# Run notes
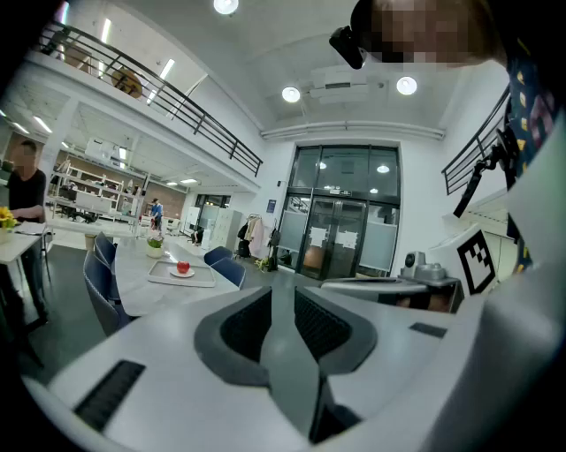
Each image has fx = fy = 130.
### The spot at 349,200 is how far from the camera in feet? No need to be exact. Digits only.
12

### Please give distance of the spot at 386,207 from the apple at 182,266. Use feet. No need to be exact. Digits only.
15

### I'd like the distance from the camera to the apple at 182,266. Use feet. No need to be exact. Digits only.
2

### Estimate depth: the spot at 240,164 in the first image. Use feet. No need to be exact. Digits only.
13

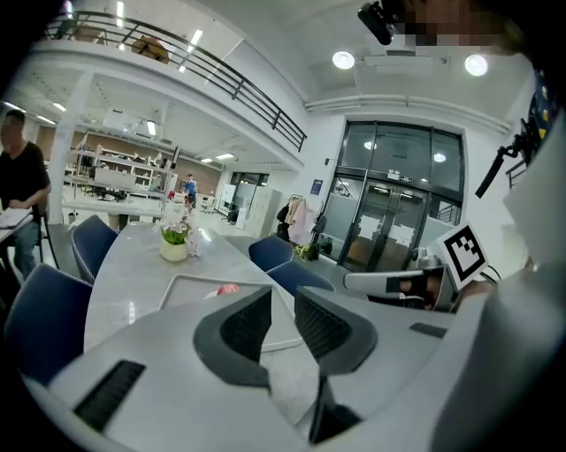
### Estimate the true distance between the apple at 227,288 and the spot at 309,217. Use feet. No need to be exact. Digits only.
12

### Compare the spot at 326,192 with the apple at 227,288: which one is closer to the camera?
apple at 227,288

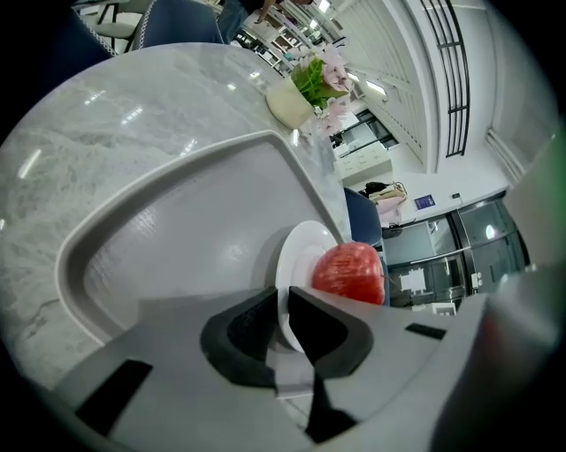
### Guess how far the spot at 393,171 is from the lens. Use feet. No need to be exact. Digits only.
10

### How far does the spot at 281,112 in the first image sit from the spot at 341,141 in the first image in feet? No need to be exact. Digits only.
8

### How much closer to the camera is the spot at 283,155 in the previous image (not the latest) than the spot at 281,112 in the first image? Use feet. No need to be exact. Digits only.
2

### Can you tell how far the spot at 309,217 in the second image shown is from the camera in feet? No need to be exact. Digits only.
12

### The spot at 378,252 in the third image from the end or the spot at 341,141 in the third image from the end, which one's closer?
spot at 378,252 in the third image from the end

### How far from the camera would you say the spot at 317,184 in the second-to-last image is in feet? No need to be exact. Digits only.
12

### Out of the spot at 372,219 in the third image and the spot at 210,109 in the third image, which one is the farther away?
spot at 372,219 in the third image

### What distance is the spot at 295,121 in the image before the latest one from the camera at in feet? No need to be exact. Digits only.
12

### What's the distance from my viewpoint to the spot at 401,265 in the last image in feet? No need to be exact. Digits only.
8

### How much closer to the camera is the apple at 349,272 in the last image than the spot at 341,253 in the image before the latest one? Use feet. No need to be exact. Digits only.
11

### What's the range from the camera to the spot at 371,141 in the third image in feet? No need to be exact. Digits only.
12

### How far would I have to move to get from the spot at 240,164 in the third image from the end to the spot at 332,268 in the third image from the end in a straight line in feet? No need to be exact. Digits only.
14

